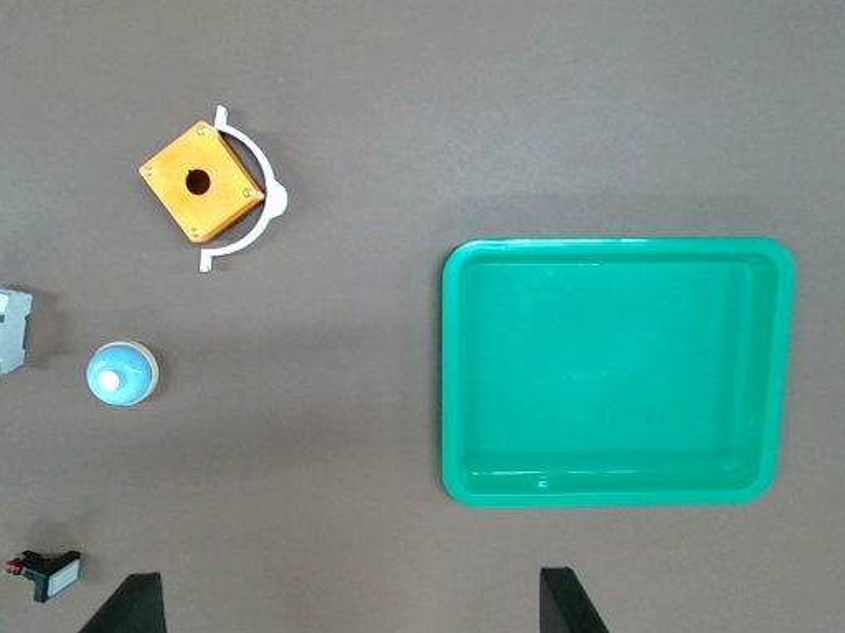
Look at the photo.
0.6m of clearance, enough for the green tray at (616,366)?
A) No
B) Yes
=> B) Yes
